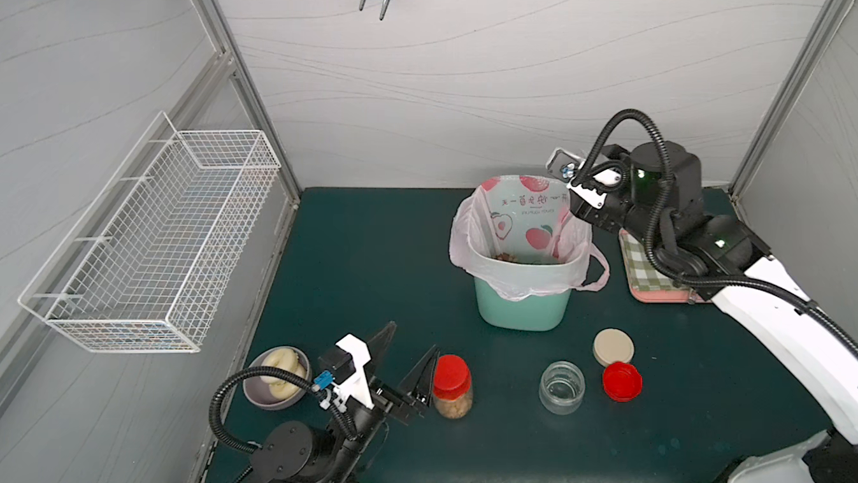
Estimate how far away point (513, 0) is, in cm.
89.8
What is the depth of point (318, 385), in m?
0.51
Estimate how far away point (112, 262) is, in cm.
63.7
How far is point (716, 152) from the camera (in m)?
1.19
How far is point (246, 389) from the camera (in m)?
0.83
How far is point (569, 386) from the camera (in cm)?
89.7
